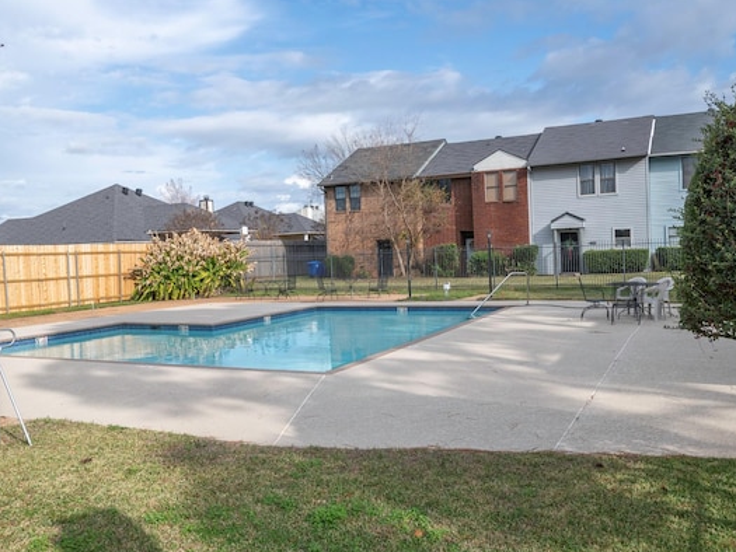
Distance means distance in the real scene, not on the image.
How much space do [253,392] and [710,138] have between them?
550 centimetres

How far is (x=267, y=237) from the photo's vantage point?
43.5 metres

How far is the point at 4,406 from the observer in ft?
24.1

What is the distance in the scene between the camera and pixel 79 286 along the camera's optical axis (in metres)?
22.0

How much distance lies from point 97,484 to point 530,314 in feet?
37.5

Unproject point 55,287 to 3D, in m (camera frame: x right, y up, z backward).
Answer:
(-10.12, -0.38, -21.23)

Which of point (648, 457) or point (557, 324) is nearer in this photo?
point (648, 457)

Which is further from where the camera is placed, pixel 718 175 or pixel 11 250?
pixel 11 250

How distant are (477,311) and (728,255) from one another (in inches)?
533

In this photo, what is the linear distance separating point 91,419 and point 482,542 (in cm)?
465

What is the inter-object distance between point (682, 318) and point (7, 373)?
889cm

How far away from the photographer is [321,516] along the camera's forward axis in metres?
3.77

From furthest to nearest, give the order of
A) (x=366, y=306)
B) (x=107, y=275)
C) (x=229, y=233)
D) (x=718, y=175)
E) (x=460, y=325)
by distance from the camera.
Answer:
(x=229, y=233) > (x=107, y=275) > (x=366, y=306) > (x=460, y=325) > (x=718, y=175)

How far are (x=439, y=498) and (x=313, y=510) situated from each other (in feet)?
2.51

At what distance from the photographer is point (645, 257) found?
2703 centimetres

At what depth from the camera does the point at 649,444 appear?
16.5 feet

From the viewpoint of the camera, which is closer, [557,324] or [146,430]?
[146,430]

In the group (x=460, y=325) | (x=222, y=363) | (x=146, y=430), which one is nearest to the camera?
(x=146, y=430)

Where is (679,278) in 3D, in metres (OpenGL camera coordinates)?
(1.77, -0.01, -3.72)

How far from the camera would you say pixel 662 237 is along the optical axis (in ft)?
91.2

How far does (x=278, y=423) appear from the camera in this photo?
6.16 metres

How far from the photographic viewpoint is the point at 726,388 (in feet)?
22.1

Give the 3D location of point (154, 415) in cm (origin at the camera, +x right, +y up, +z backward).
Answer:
(-217, -142, -670)
